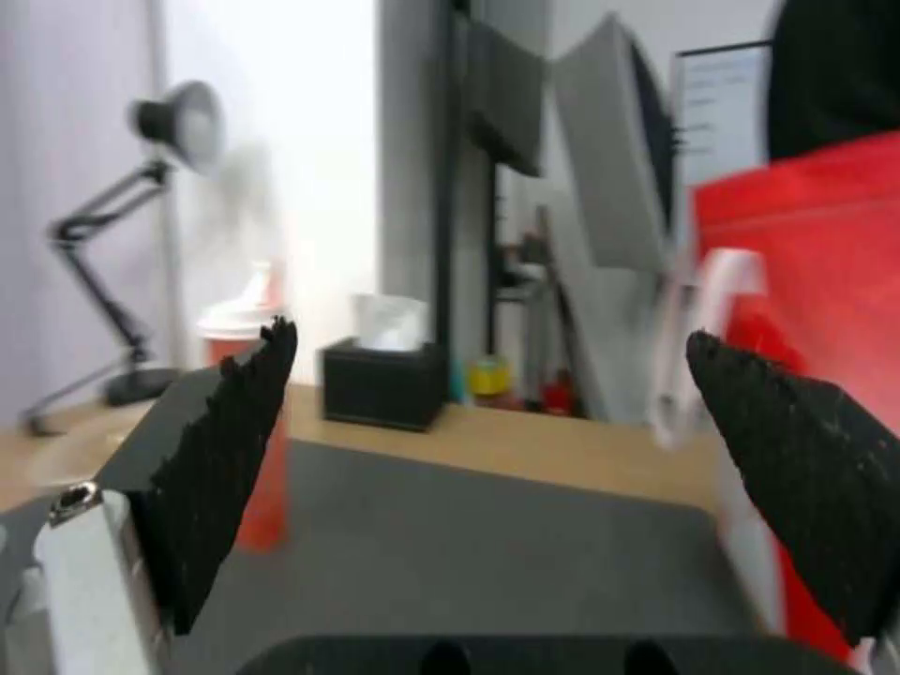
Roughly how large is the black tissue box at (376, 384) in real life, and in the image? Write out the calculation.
True size ≈ 21.9 cm
Opposite edges: (322, 380), (444, 389)
Size in the image = √((444 - 322)² + (389 - 380)²) = 122 px
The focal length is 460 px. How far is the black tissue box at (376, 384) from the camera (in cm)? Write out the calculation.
Distance = focal length · true size / size in the image = 460 · 21.9 / 122 = 82.6 cm
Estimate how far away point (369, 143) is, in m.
0.904
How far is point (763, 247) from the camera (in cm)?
27.7
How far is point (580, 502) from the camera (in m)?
0.603
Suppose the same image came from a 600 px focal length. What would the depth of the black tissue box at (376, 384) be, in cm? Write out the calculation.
Distance = focal length · true size / size in the image = 600 · 21.9 / 122 = 107.7 cm
